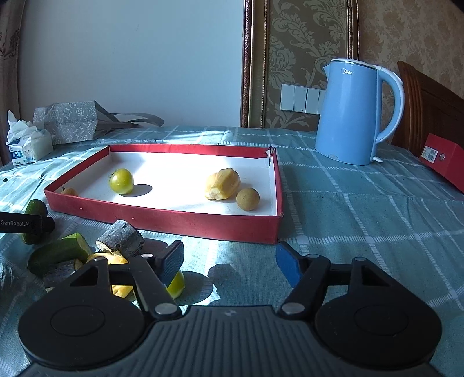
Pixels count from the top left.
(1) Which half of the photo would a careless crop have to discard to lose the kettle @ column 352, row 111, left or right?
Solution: Right.
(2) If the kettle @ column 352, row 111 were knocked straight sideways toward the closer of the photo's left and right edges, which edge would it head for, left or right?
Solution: Right.
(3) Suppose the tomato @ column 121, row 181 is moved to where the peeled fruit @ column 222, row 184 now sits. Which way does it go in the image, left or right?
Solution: Right.
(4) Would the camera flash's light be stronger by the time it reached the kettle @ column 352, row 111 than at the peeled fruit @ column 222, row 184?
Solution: No.
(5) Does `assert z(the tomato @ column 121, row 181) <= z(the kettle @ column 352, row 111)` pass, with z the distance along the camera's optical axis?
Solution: Yes.
